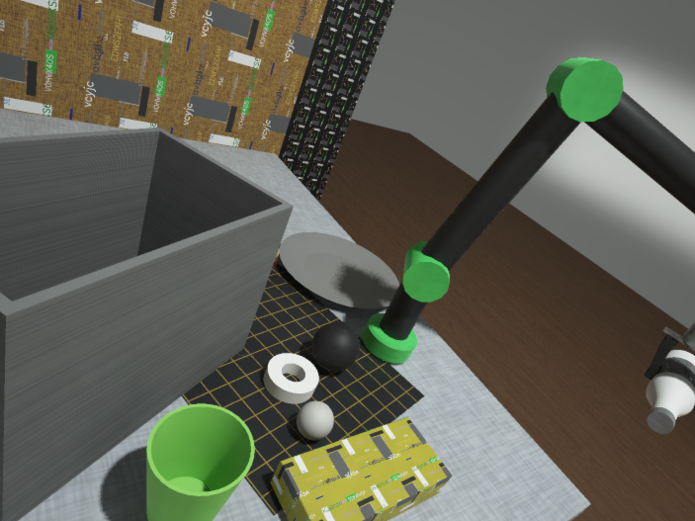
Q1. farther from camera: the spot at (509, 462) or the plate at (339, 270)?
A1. The plate at (339, 270)

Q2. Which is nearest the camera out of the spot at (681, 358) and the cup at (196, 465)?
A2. The cup at (196, 465)

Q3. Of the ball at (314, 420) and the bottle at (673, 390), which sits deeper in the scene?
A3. The bottle

